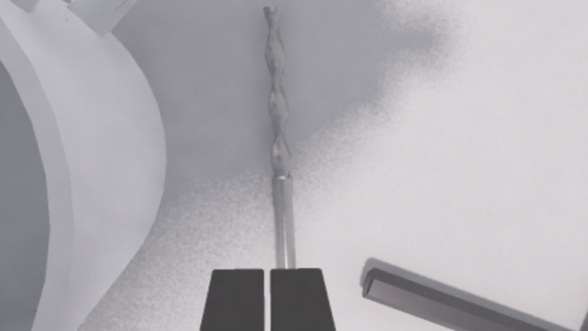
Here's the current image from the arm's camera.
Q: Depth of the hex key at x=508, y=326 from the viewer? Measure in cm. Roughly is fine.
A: Maybe 16 cm.
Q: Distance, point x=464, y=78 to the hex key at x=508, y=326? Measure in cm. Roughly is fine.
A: roughly 6 cm
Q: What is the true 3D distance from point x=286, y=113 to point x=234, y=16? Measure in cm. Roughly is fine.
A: They're about 3 cm apart.
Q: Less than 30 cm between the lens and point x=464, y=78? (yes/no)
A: yes
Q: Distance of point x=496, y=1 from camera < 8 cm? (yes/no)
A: no
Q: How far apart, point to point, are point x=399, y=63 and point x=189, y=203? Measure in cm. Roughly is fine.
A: Around 6 cm, point to point.
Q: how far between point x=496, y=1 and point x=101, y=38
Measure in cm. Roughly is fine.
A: 9 cm
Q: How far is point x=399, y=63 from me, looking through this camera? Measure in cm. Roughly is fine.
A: 16 cm, roughly.
